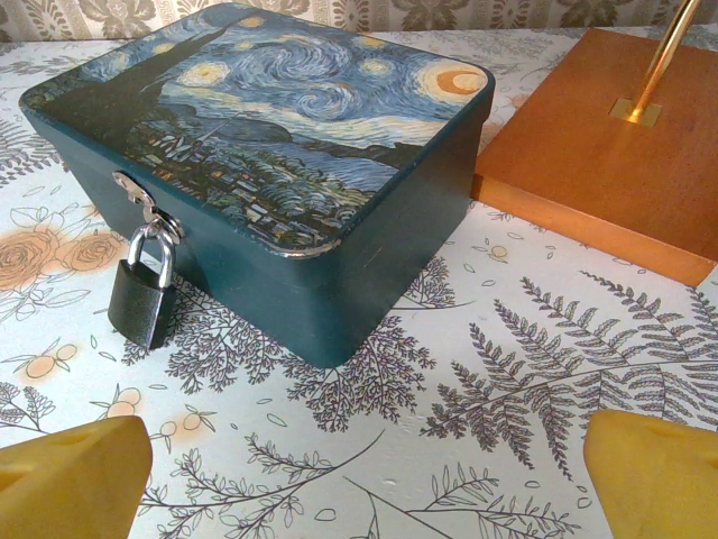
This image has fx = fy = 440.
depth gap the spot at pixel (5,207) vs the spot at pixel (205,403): 8.3 cm
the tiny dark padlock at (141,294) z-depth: 17.8 cm
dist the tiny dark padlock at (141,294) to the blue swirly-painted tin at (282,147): 8.5 cm
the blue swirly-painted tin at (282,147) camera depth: 15.6 cm
